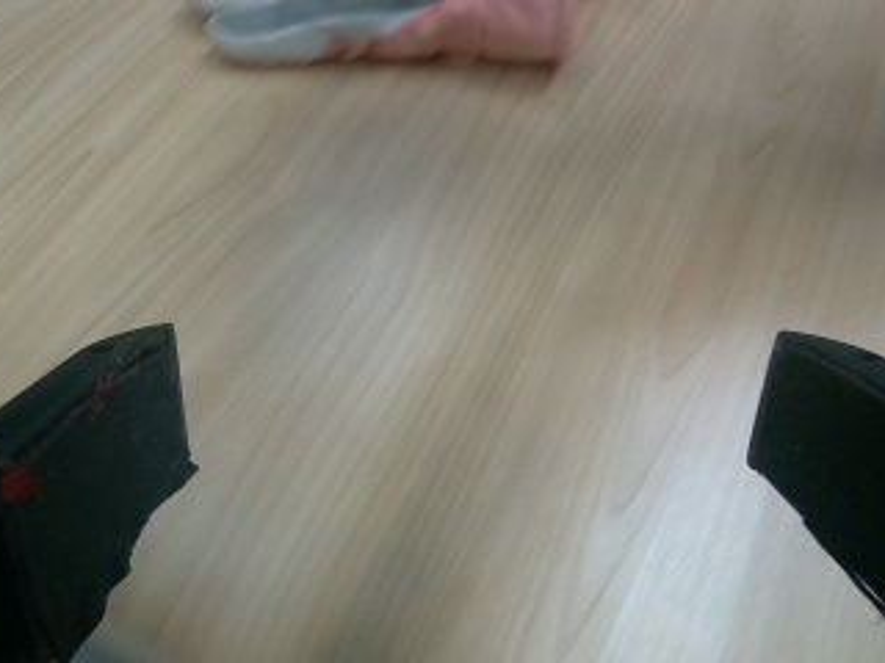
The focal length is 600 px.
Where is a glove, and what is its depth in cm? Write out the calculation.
Pixel: (264, 31)
Edges: (208, 33), (571, 33)
Size in the image = 571 - 208 = 363 px
Real size ≈ 17.9 cm
Distance from the camera = focal length × real size / size in the image = 600 × 17.9 / 363 = 29.6 cm
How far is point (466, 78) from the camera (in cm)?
30.9
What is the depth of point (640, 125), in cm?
29.5
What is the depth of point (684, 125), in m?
0.295
